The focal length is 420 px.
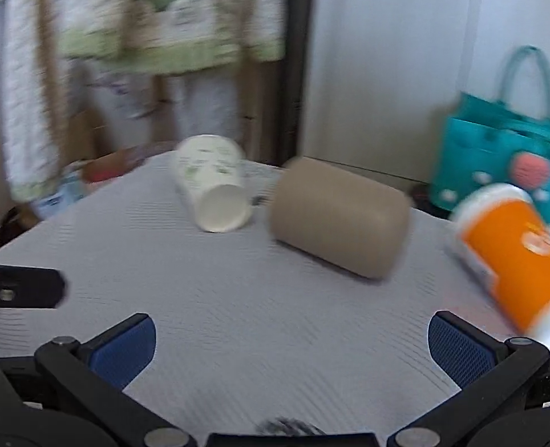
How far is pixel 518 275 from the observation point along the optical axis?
28.0cm

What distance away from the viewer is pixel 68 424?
0.06m

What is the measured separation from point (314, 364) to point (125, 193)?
0.895ft

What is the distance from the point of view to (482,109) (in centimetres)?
76.5

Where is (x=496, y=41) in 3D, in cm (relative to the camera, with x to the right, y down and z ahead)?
(46.5, -38.5, 75.2)

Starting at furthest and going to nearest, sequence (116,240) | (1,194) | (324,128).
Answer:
(1,194) > (324,128) > (116,240)

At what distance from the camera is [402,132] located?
92.1 centimetres

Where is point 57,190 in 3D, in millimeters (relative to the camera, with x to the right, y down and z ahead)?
(-514, -76, 911)

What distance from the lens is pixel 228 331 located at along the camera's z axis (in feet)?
0.91

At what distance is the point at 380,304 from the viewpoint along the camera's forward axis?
31.4 centimetres

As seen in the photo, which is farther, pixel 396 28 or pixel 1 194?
pixel 1 194

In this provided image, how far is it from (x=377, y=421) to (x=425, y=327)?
9.4cm

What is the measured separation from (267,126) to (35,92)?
67.1 cm

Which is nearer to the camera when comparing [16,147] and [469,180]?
[469,180]

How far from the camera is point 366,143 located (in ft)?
3.16

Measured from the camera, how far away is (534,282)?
26.7 cm

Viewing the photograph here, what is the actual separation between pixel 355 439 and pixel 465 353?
59 millimetres

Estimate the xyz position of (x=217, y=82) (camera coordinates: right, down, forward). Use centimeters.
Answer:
(-14.2, -34.5, 99.7)

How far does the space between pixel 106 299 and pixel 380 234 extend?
207 mm

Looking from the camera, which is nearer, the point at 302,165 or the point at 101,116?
the point at 302,165

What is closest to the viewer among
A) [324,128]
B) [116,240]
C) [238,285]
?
[238,285]

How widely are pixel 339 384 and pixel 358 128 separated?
791mm

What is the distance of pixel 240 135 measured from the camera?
1131mm
